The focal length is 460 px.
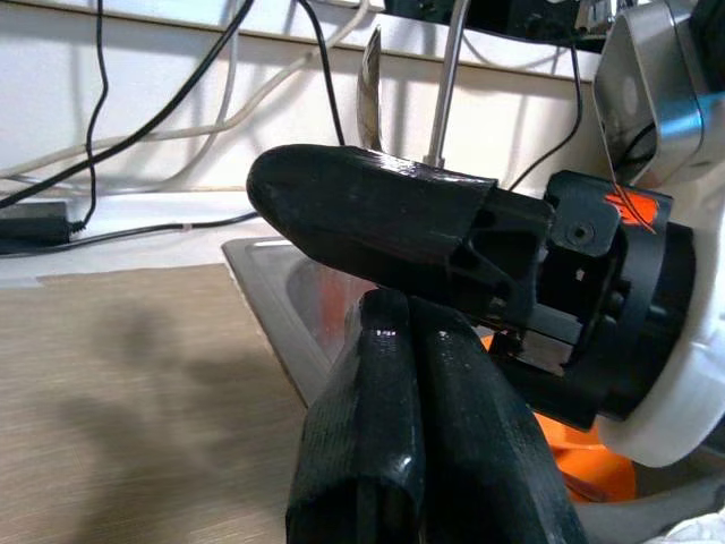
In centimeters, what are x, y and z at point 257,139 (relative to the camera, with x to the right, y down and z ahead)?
(-12.4, -14.9, 52.1)

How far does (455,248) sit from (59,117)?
1.545 feet

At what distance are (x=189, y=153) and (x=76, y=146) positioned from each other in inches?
4.18

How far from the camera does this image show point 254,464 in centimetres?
20.6

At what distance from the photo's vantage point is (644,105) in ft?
0.409

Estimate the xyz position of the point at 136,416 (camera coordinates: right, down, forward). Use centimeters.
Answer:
(-11.5, 7.4, 22.7)

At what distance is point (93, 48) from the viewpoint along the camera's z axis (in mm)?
413

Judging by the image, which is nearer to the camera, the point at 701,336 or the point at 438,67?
the point at 701,336

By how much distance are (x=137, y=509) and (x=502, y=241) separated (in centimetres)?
18.0

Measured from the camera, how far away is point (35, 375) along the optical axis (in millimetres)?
249

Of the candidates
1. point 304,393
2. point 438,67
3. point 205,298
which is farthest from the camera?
point 438,67

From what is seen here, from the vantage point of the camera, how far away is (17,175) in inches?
16.32

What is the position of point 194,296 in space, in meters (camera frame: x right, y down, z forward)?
(-0.135, 0.021, 0.357)

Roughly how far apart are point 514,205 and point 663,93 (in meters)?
0.066

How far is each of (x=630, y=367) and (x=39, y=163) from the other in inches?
19.49

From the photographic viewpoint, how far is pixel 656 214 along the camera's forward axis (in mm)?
101

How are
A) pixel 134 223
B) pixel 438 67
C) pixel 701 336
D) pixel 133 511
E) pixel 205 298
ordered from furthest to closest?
pixel 438 67 → pixel 134 223 → pixel 205 298 → pixel 133 511 → pixel 701 336

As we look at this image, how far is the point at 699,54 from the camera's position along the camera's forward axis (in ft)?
0.376

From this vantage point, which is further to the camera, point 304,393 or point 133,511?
point 304,393

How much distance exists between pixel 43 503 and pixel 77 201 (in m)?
0.346

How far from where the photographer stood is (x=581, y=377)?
104 mm

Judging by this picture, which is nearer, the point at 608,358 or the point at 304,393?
the point at 608,358

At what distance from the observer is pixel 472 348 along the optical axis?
7.4 cm
